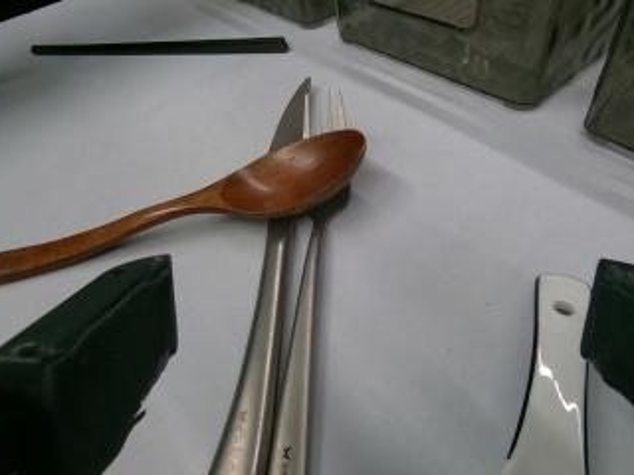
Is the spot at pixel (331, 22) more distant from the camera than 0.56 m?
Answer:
No
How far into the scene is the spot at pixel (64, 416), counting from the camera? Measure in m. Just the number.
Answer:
0.055
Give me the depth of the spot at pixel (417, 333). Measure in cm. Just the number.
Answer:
14.4
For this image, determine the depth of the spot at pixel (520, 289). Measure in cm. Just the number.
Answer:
14.7
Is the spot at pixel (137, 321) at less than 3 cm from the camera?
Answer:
No
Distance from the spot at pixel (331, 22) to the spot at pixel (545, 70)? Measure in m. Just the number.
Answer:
0.172
